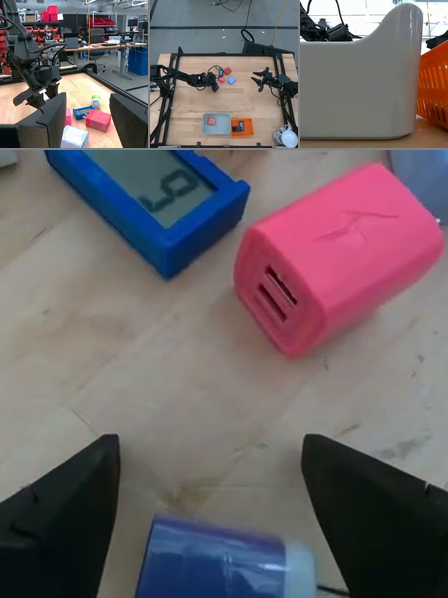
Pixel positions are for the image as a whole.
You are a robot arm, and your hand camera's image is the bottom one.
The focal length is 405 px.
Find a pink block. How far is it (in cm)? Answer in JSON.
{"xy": [337, 256], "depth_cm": 9.1}
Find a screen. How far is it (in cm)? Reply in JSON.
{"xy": [152, 196], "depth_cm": 11.5}
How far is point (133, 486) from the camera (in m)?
0.106
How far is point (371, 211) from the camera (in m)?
0.094
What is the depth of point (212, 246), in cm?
12.5
